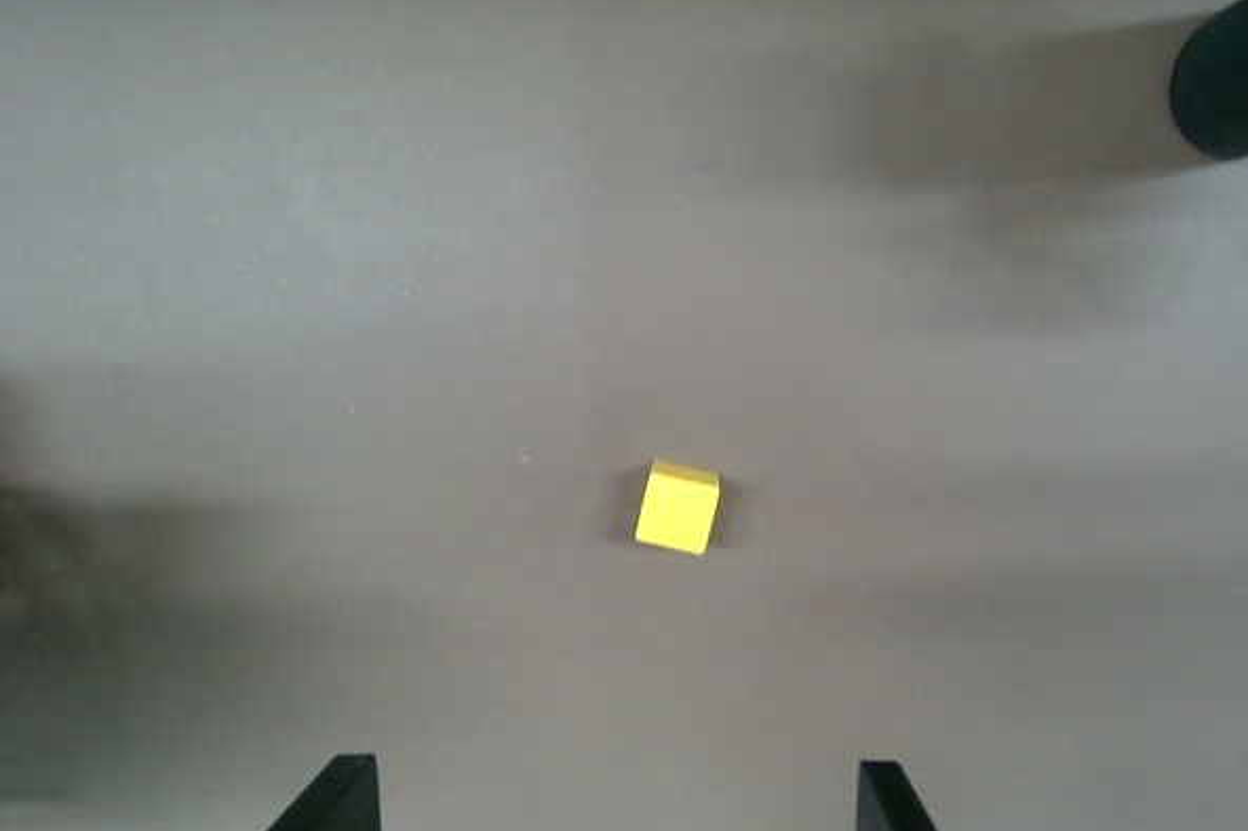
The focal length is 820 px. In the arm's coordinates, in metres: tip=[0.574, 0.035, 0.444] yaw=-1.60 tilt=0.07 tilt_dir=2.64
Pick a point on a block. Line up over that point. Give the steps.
Block: at (681, 496)
Going straight down, the gripper lands at: (679, 454)
Offset right in the image ≈ 0.003 m
Offset up in the image ≈ -0.022 m
Image right, in the arm's axes = (cos(yaw), sin(yaw)) = (cos(-1.60), sin(-1.60)) = (-0.029, -1.000)
Image up, in the arm's axes = (-sin(yaw), cos(yaw)) = (1.000, -0.029)
Move = offset right * image right + offset up * image up = 0.003 * (-0.029, -1.000) + (-0.022) * (1.000, -0.029) = (-0.022, -0.002) m
New position = tip + move = (0.574, 0.035) + (-0.022, -0.002) = (0.552, 0.033) m
Distance to move = sqrt((-0.022)^2 + (-0.002)^2) = 0.022 m
Lined up before the move (within 0.02 m)? 0.022 >= 0.02, so no
